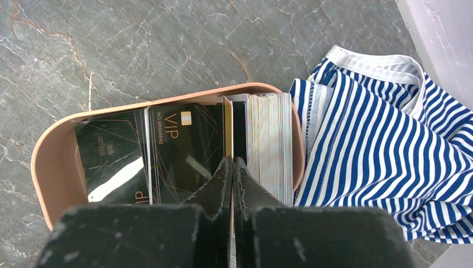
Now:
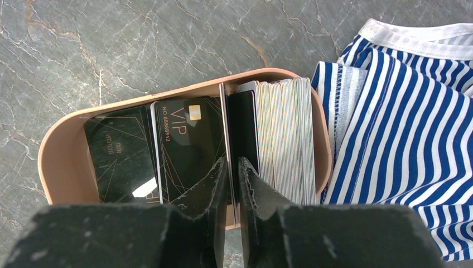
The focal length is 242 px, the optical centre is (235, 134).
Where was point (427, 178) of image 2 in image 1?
[376, 177]
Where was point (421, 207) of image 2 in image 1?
[370, 201]
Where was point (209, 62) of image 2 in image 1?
[198, 72]
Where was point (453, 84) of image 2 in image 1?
[393, 101]
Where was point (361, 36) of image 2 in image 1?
[328, 59]
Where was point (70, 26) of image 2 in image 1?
[60, 28]
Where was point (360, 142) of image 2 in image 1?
[326, 147]
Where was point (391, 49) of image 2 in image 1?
[350, 71]
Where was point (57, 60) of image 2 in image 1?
[45, 60]
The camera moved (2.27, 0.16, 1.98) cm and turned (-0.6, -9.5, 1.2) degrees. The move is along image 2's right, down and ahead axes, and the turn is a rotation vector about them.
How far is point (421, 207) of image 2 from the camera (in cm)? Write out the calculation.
Same point in image 1: (370, 201)
Lens distortion: small
Corrected for the turn = (370, 201) rotated by (0.6, 9.5, -1.2) degrees = (430, 202)
Shift in x = 430 - 421 = 9 px, too small to triangulate
Depth ~ 18.8 cm
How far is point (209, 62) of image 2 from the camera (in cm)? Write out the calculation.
Same point in image 1: (198, 72)
Lens distortion: small
Corrected for the turn = (198, 72) rotated by (0.6, 9.5, -1.2) degrees = (237, 70)
Shift in x = 237 - 209 = 28 px
Pixels from centre = 237 - 235 = 2 px
Depth = (focal length * move right - pixels from centre * move ahead) / shift = (242 * 2.27 - 2 * 1.98) / 28 = (549.34 - 3.96) / 28 = 545.38 / 28 = 19.5 cm
